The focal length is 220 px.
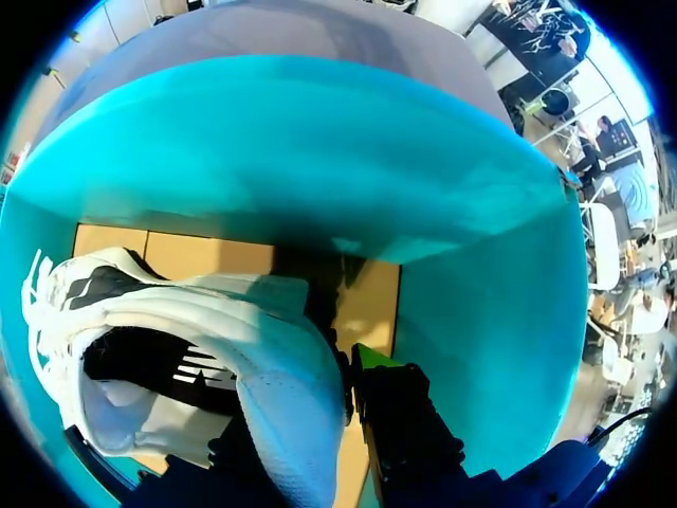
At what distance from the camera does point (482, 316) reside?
0.076 meters

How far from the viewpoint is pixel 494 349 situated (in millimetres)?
65

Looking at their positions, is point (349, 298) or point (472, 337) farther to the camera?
point (349, 298)

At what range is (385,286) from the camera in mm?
164

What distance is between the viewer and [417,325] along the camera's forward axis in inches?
5.13

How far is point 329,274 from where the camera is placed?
0.159m

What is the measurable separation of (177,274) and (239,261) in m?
0.055

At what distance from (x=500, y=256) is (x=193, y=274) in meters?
0.186

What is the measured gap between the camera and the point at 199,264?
144 millimetres

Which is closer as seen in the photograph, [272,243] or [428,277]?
[428,277]

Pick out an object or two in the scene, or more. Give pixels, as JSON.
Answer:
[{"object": "white shoe", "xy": [213, 349]}]

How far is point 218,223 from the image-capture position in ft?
0.366

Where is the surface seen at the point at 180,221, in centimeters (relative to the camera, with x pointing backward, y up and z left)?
(-11.1, 2.3, 9.6)

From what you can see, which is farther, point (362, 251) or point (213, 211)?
point (362, 251)

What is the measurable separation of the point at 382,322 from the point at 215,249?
135 millimetres

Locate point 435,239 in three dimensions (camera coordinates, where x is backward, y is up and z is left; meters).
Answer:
(-0.097, 0.009, -0.046)

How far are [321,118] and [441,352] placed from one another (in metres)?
0.114

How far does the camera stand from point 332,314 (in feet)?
0.510
